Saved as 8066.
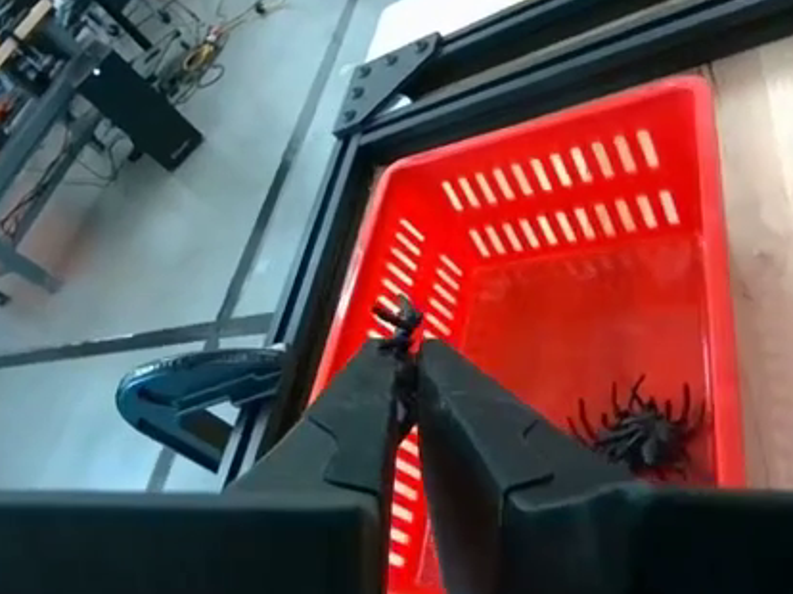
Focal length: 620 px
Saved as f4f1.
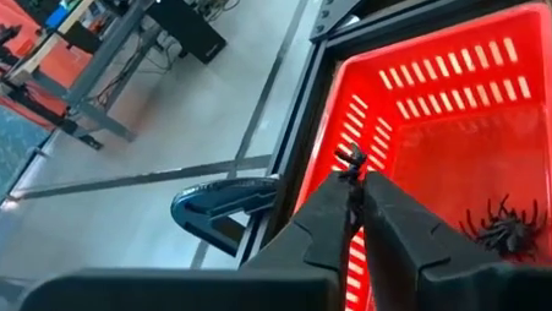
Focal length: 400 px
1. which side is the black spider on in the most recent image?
right
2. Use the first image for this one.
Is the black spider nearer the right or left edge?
right
